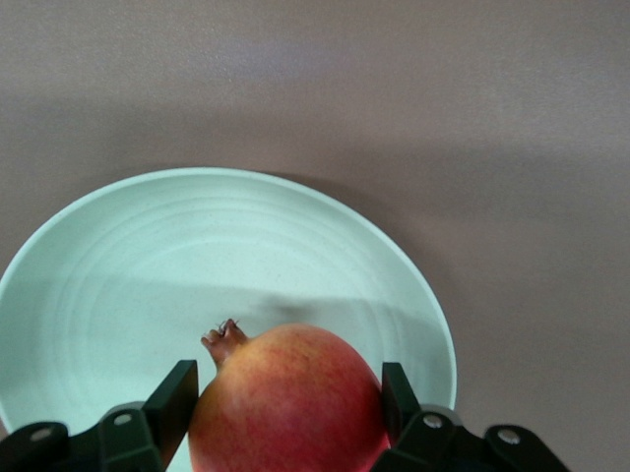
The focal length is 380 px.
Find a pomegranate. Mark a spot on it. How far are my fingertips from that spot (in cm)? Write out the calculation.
Where the fingertips would meet: pixel (292, 376), depth ≈ 16.4 cm
Pomegranate: pixel (289, 403), depth ≈ 11.9 cm
Ahead = object depth − fingertip depth = 11.9 − 16.4 = -4.5 cm
Right of the fingertips ≈ 0.2 cm
Down from the fingertips ≈ -0.7 cm
Straight-line distance = √(ahead² + right² + down²) = √((-4.5)² + 0.2² + (-0.7)²) = 4.6 cm
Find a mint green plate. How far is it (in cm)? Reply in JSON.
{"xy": [112, 294], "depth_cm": 19.2}
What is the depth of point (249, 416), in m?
0.118
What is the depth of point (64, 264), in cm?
17.7
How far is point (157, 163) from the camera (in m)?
0.180
